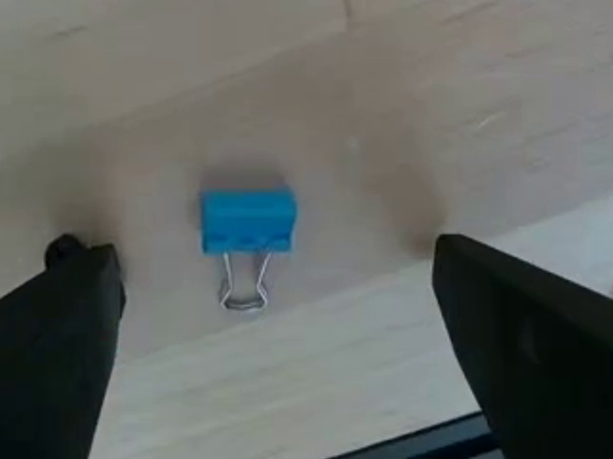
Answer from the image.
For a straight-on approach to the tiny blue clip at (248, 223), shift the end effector 0.5 centimetres left and 0.8 centimetres up.
